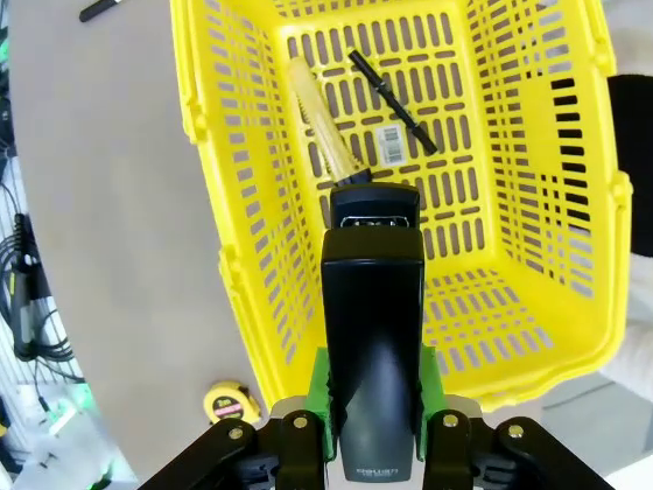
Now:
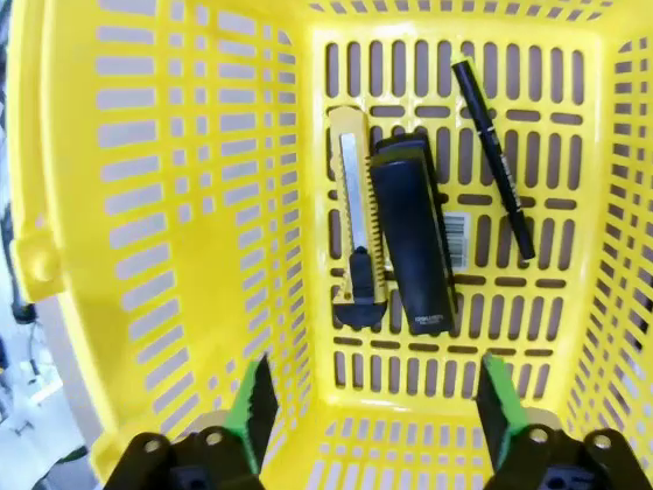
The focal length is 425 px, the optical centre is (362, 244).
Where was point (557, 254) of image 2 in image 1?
[461, 139]
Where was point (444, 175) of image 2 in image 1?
[377, 104]
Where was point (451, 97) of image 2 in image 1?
[371, 57]
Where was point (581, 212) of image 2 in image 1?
[468, 109]
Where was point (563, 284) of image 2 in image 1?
[471, 157]
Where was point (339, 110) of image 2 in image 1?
[304, 75]
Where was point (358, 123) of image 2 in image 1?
[318, 81]
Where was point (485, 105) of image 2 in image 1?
[394, 55]
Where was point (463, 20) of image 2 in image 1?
[370, 9]
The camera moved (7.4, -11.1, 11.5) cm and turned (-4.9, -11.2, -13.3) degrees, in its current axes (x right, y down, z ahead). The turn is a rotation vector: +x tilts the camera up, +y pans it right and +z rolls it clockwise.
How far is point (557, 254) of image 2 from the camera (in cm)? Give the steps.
Match in image 1: (461, 139)
Lens distortion: too large to triangulate
Depth ≈ 25.6 cm
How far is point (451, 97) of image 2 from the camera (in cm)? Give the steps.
Match in image 1: (371, 57)
Lens distortion: too large to triangulate
Depth ≈ 24.4 cm
